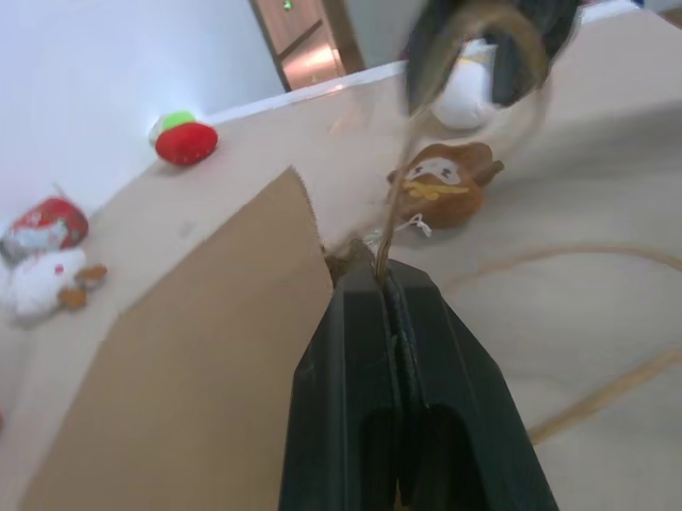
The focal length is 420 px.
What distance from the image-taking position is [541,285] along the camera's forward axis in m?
0.251

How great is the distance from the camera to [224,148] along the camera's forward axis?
27.72 inches

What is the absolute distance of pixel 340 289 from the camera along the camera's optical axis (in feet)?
0.256

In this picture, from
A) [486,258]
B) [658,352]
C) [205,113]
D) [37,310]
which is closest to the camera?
[658,352]

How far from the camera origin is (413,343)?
0.209ft

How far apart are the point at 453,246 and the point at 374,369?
25.9cm

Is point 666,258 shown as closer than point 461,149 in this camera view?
Yes

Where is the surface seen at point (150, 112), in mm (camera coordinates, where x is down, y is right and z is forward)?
(-260, -342, 755)

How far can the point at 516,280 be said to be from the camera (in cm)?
26.0

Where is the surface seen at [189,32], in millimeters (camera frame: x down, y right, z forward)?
(-466, -314, 867)

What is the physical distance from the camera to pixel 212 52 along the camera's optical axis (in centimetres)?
92.9

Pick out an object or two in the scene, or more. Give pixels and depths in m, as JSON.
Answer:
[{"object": "brown monkey plush toy", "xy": [442, 186], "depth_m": 0.309}]

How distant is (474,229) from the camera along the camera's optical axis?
31.5 centimetres

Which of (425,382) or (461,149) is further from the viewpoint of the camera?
(461,149)

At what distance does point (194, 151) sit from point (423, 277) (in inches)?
25.29

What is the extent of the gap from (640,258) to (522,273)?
2.56 inches

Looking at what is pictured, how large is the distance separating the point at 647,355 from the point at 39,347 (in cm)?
45.6

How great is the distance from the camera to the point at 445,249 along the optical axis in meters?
0.306
